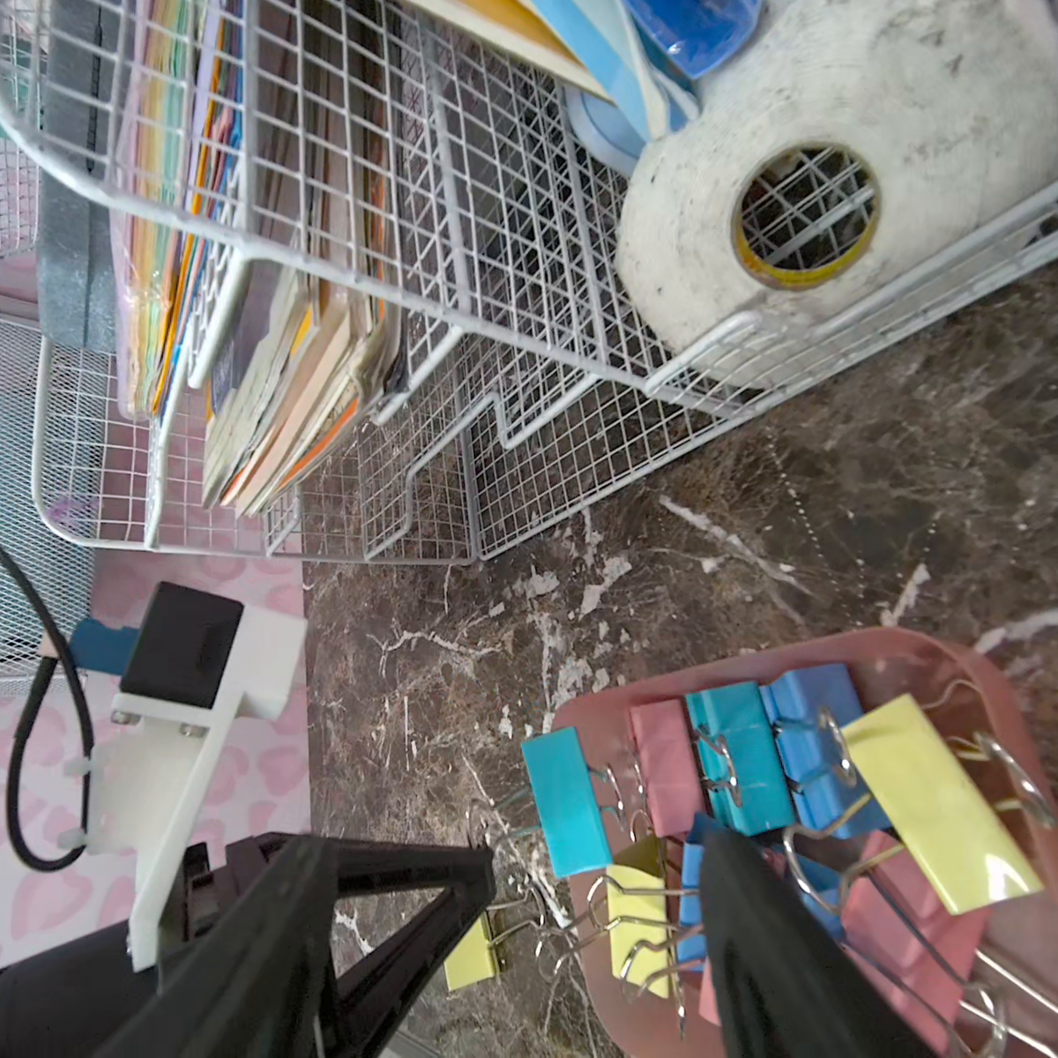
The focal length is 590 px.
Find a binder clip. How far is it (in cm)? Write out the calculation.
Position in the image: (735, 736)
Endpoints: (703, 770), (776, 749)
Size in the image = √((776 − 703)² + (770 − 749)²) = 76 px
Actual size ≈ 3.0 cm
Distance = focal length × actual size ÷ size in the image = 590 × 3.0 ÷ 76 = 23.3 cm
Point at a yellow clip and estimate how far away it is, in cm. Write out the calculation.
Position in the image: (952, 831)
Endpoints: (899, 836), (976, 786)
Size in the image = √((976 − 899)² + (836 − 786)²) = 92 px
Actual size ≈ 2.4 cm
Distance = focal length × actual size ÷ size in the image = 590 × 2.4 ÷ 92 = 15.4 cm
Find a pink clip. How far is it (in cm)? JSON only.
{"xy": [659, 721], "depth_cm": 26.0}
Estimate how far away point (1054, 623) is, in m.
0.173
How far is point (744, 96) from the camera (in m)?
0.171
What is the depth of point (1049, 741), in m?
0.172
